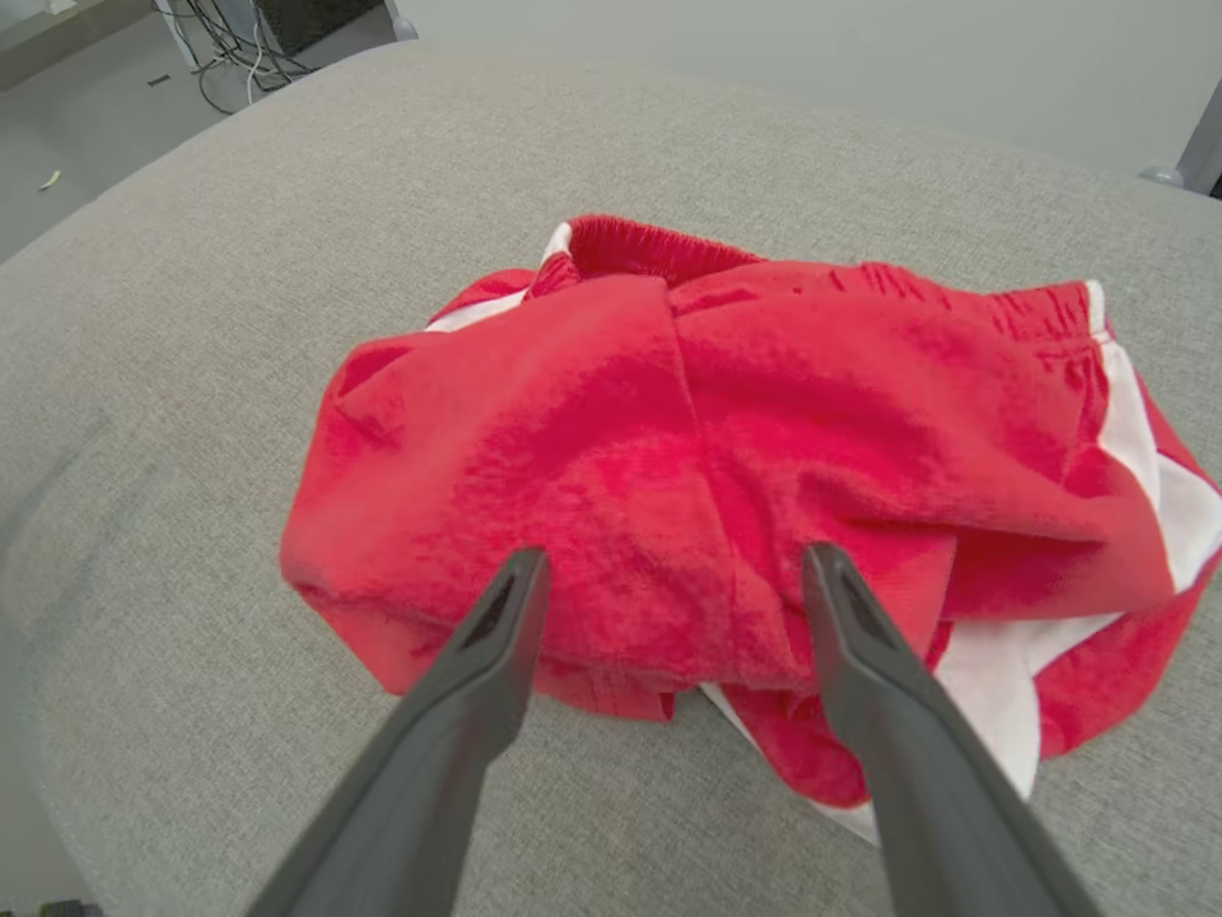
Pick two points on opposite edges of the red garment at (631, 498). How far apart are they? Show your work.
Physical span ≈ 21.8 cm
Edge pixels: (309, 454), (1205, 578)
Span in pixels = √((1205 - 309)² + (578 - 454)²) = 905 px
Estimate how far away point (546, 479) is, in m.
0.112
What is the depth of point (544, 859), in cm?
15.3
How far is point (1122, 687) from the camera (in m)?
0.146
